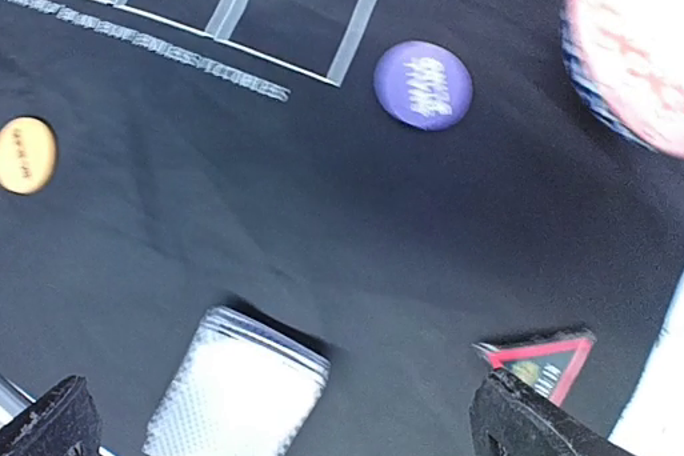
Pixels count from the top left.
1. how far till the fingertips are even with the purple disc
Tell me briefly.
16.6 cm in the pointing direction.
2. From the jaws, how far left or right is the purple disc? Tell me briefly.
Estimate: 7.6 cm right.
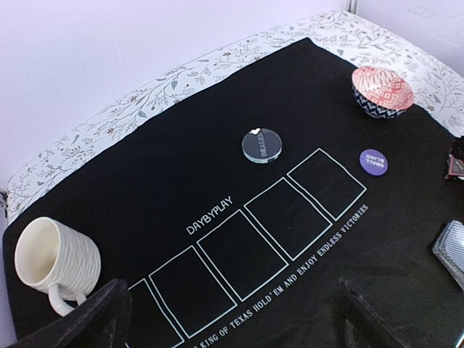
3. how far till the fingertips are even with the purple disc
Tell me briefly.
24.3 cm in the pointing direction.
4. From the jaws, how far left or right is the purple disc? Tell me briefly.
Estimate: 21.5 cm right.
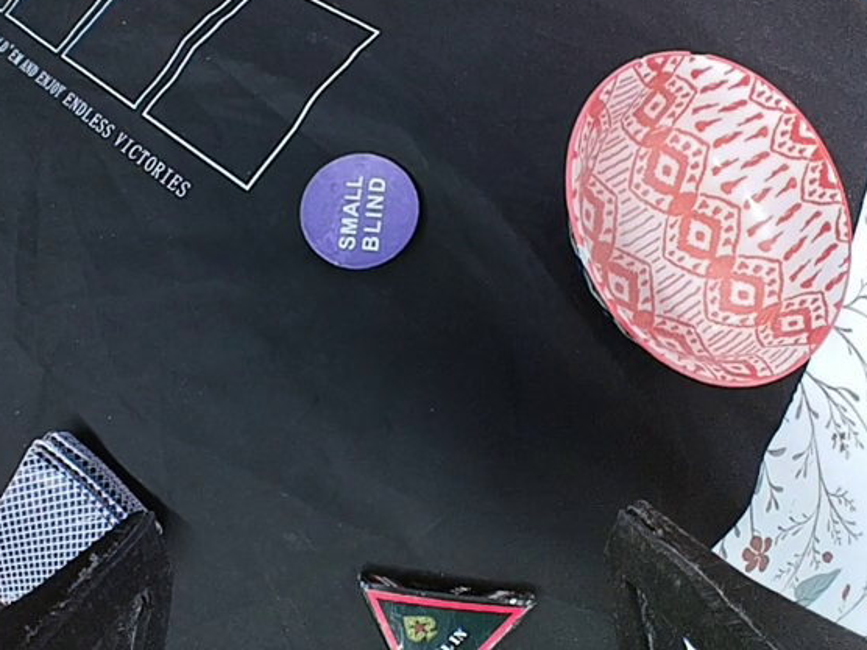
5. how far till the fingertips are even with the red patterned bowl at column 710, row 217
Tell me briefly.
11.9 cm in the pointing direction.
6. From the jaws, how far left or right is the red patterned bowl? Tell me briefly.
Estimate: 13.4 cm right.
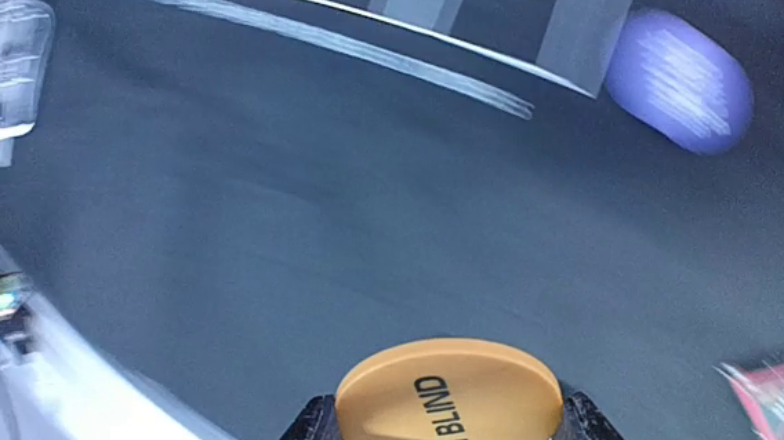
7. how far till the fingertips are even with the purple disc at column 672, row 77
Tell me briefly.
11.5 cm in the pointing direction.
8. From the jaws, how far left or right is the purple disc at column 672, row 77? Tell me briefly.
Estimate: 9.4 cm right.
